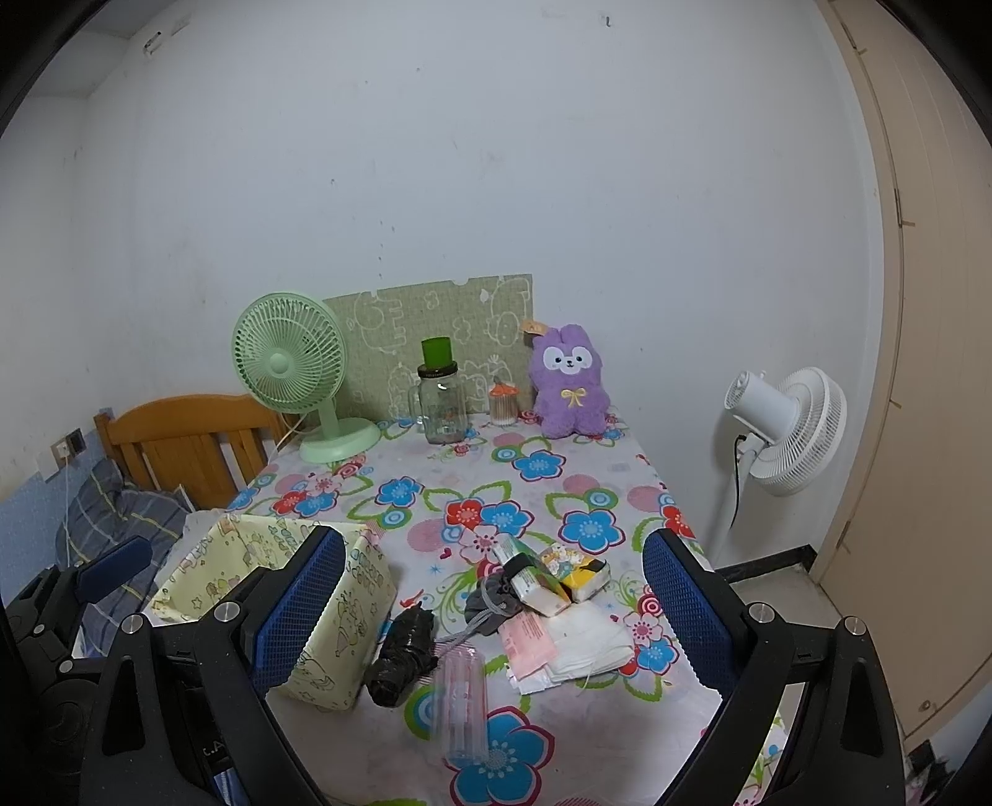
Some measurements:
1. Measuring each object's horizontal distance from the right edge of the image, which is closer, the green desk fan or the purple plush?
the purple plush
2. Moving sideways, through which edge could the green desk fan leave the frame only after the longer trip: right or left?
right
